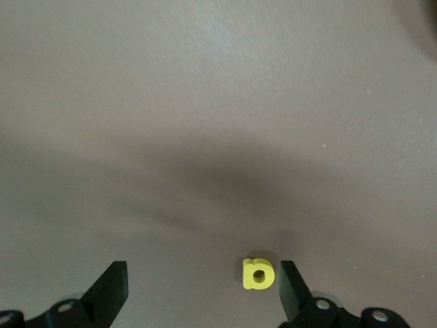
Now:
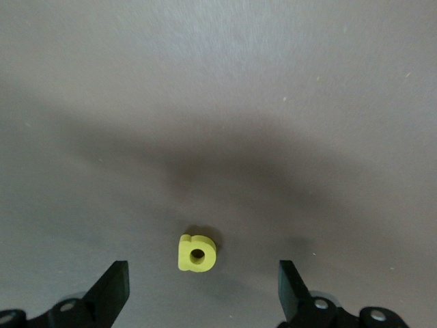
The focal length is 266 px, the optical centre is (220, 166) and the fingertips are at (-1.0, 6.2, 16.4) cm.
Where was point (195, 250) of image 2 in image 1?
[257, 271]
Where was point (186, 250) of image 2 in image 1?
[249, 271]
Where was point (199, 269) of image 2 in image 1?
[260, 287]
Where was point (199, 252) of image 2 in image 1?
[260, 272]
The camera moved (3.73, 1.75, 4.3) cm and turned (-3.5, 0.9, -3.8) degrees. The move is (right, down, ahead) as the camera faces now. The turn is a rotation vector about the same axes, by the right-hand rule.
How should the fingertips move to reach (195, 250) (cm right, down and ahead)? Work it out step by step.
Same point in image 1: (257, 271)
Lens distortion: small
Corrected for the turn = (257, 271) rotated by (3.5, -0.9, 3.8) degrees = (246, 254)
Shift in x = 246 - 195 = 51 px
Pixels from centre = 246 - 220 = 26 px
Depth = (focal length * move right - pixels from centre * move ahead) / shift = (266 * 3.73 - 26 * 4.3) / 51 = (992.18 - 111.8) / 51 = 880.38 / 51 = 17.3 cm
Right of the camera = (x - centre x) * depth / focal length = (195 - 220) * 17.3 / 266 = -1.6 cm
Down from the camera = (y - centre y) * depth / focal length = (250 - 166) * 17.3 / 266 = 5.5 cm
Offset = (right, down, depth) - fingertips = (-1.6, 5.5, 17.3) - (-1.0, 6.2, 16.4) = (-0.6, -0.7, 0.9) cm
Between the fingers? maybe
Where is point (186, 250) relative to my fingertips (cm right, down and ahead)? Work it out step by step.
Same point in image 1: (249, 271)
Lens distortion: small
Corrected for the turn = (249, 271) rotated by (3.5, -0.9, 3.8) degrees = (238, 254)
Shift in x = 238 - 186 = 52 px
Pixels from centre = 238 - 220 = 18 px
Depth = (focal length * move right - pixels from centre * move ahead) / shift = (266 * 3.73 - 18 * 4.3) / 52 = (992.18 - 77.4) / 52 = 914.78 / 52 = 17.6 cm
Right of the camera = (x - centre x) * depth / focal length = (186 - 220) * 17.6 / 266 = -2.2 cm
Down from the camera = (y - centre y) * depth / focal length = (250 - 166) * 17.6 / 266 = 5.6 cm
Offset = (right, down, depth) - fingertips = (-2.2, 5.6, 17.6) - (-1.0, 6.2, 16.4) = (-1.2, -0.6, 1.2) cm
Between the fingers? maybe
